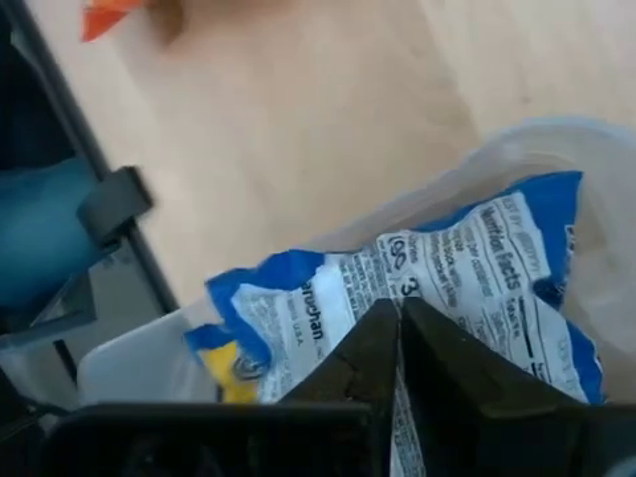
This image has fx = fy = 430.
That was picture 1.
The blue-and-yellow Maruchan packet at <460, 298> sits ten centimetres from the camera.
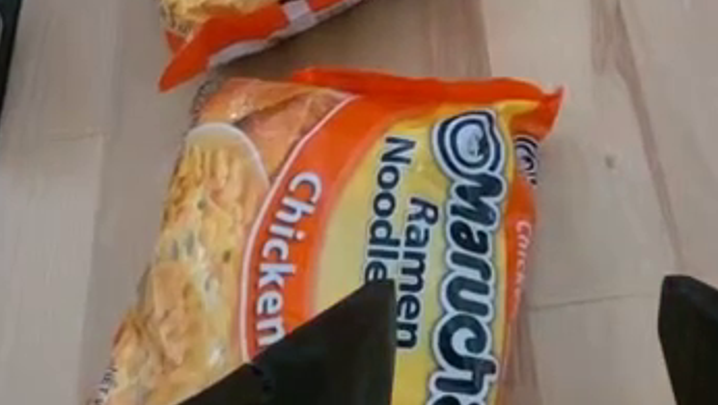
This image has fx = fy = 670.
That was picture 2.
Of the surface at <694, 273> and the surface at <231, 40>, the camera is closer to the surface at <694, 273>.
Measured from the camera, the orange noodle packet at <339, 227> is seventeen centimetres away.
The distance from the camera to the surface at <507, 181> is eighteen centimetres.
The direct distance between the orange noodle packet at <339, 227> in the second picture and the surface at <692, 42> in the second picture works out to thirteen centimetres.
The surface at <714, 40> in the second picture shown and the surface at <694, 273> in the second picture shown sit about eight centimetres from each other.
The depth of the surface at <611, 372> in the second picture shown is eighteen centimetres.
